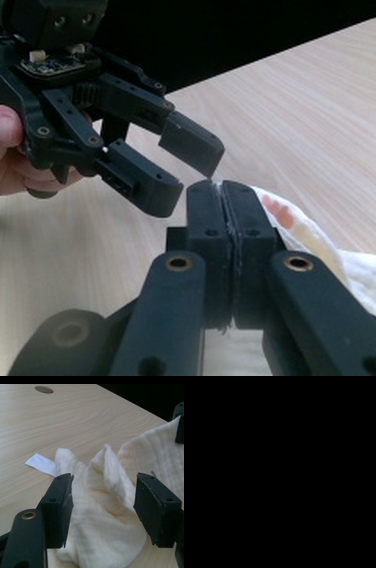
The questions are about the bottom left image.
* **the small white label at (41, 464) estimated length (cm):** 4.4
